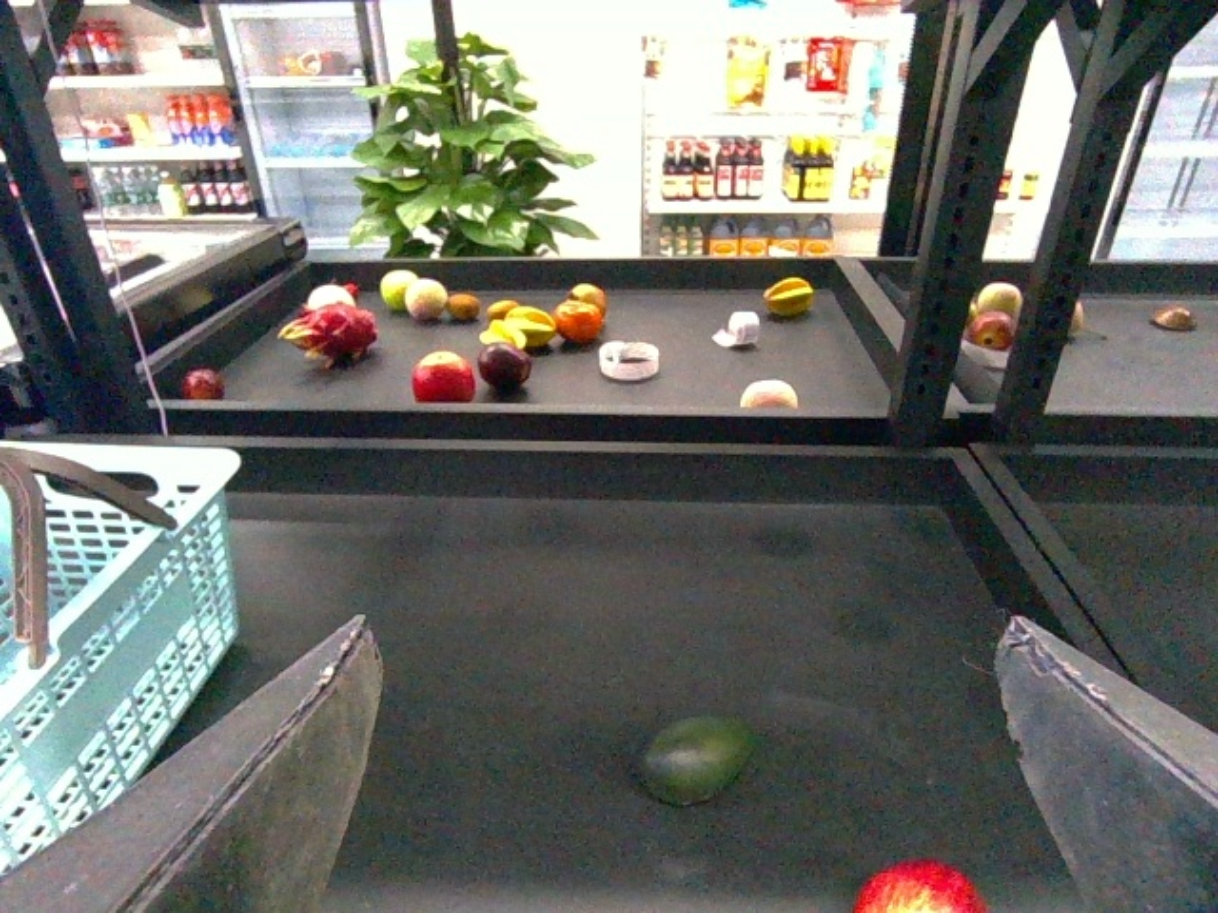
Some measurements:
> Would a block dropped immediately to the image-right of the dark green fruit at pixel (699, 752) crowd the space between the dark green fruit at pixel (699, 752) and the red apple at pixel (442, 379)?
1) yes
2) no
2
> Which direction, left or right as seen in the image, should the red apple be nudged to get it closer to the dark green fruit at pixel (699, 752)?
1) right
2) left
1
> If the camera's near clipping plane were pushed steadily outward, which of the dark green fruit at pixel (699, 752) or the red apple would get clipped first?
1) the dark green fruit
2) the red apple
1
